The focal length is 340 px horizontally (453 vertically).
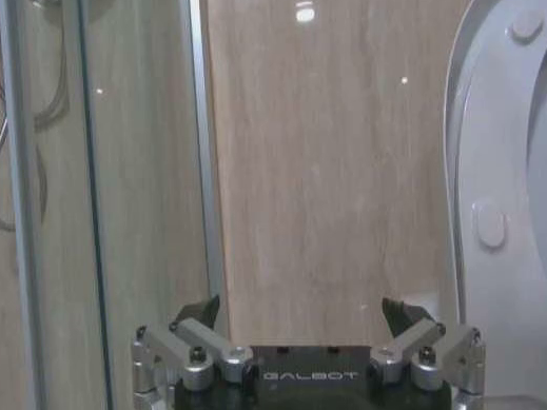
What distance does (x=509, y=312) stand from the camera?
0.359 meters

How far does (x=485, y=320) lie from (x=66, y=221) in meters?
0.446

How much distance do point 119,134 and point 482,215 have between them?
1.445 ft

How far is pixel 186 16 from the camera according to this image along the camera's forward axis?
27.73 inches

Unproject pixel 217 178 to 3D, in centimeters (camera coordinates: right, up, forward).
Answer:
(-11.6, 4.0, 71.5)

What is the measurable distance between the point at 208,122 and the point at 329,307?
0.370 metres

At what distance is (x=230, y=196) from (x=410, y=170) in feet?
1.207

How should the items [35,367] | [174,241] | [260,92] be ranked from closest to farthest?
[35,367]
[174,241]
[260,92]

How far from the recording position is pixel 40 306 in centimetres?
32.4

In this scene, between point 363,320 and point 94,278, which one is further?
point 363,320

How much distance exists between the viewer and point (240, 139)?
2.346 feet

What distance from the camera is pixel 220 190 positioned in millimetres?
716

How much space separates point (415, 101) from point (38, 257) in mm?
648

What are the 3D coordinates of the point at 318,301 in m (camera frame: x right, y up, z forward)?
(0.090, -0.146, 0.678)

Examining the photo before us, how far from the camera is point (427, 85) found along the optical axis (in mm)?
679

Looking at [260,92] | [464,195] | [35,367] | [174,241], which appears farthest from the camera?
[260,92]

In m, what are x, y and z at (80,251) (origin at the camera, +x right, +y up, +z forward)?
(-0.198, -0.036, 0.358)

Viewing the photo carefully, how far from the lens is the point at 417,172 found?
0.669 meters

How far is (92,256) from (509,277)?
17.89 inches

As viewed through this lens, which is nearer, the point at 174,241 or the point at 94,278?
the point at 94,278

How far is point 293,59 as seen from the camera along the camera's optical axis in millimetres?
712

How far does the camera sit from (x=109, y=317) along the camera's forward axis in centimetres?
40.2
